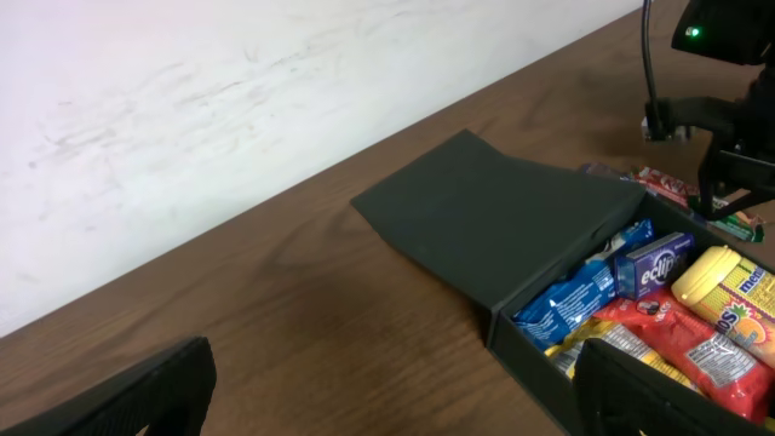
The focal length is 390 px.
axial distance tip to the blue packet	21.0 cm.
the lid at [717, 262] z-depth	31.2 cm.
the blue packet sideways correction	Right: 16.5 cm.
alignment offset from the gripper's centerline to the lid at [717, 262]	Right: 26.3 cm; down: 9.7 cm.
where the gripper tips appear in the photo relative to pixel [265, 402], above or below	Above.
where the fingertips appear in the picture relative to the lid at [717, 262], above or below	Below.
